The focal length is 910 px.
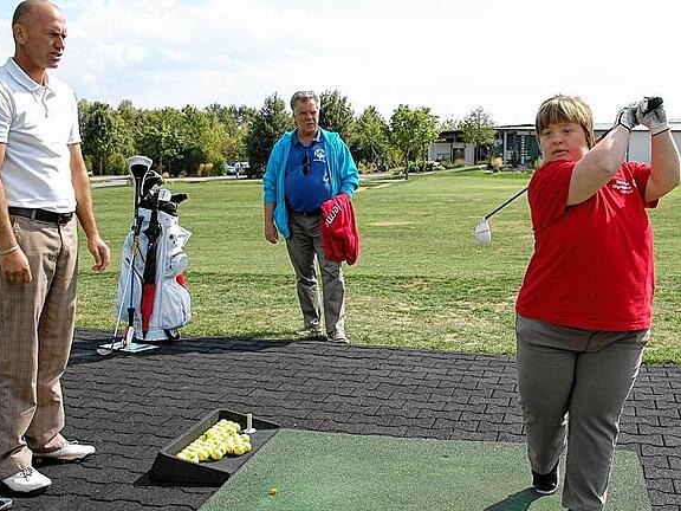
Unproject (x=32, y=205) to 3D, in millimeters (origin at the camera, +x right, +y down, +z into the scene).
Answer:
(-1358, -222, 4054)

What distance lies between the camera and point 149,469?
4.38 m

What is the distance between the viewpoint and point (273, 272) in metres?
12.5

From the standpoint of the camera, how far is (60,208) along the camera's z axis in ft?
13.6

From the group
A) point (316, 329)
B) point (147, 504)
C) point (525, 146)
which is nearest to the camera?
point (147, 504)

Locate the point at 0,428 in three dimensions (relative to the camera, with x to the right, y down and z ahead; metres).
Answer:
(-1.51, 0.77, 4.09)

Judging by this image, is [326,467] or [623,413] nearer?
[326,467]

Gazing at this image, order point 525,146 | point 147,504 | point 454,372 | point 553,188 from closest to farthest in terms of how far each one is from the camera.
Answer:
point 553,188 → point 147,504 → point 454,372 → point 525,146

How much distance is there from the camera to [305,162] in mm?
7388

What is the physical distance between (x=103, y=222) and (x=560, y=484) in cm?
2086

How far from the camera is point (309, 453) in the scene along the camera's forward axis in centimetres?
448

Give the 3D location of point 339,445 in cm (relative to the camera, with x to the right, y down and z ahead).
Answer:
(0, 96, 461)

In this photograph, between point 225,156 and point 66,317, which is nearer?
point 66,317

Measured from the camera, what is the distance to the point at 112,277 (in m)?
12.3

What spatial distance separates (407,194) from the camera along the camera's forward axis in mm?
35808

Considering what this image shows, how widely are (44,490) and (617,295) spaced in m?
2.63

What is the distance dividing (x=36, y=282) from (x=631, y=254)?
255 cm

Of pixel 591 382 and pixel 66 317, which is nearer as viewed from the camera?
pixel 591 382

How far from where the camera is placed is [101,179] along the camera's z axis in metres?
60.2

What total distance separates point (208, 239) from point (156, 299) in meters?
11.3

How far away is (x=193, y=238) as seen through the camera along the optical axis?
1884cm

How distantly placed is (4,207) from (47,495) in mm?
1291

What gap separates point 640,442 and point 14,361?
3.09m
